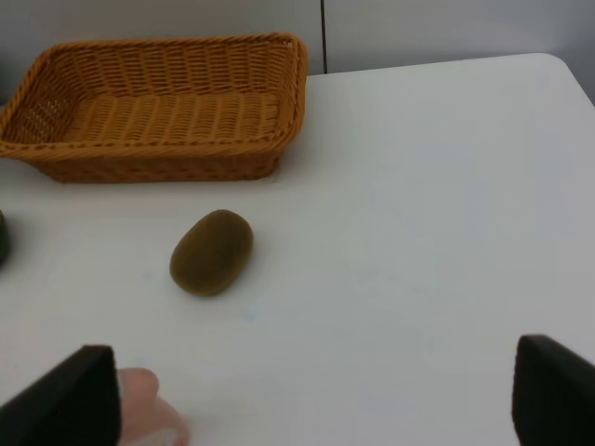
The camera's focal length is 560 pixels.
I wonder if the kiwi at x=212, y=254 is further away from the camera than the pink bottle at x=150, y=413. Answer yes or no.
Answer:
yes
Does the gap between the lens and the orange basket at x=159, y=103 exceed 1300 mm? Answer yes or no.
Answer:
no
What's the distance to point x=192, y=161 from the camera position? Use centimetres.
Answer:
52.9 cm
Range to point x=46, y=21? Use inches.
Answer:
25.7 in
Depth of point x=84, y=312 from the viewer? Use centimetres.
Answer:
46.5 cm
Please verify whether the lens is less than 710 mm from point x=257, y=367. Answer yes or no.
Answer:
yes
